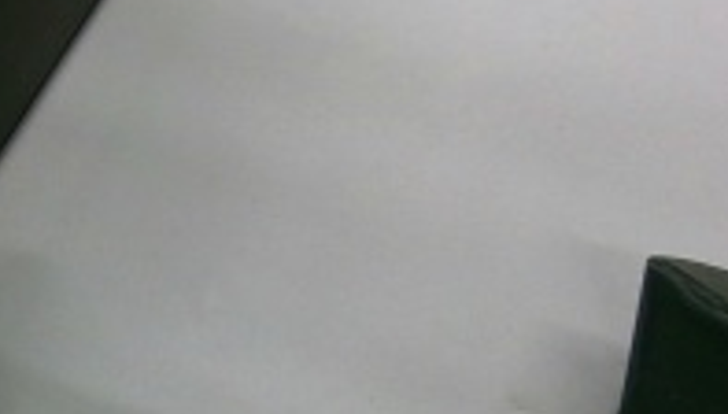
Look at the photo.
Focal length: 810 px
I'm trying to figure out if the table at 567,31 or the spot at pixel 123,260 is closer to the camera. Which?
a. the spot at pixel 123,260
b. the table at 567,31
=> a. the spot at pixel 123,260
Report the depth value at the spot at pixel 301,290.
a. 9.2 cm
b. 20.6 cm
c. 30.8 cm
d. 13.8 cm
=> d. 13.8 cm
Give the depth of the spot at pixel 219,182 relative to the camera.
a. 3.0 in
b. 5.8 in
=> b. 5.8 in
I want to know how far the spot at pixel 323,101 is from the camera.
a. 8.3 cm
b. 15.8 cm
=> b. 15.8 cm
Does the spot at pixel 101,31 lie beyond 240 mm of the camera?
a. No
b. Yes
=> a. No
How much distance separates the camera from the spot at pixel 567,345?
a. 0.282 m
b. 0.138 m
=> b. 0.138 m
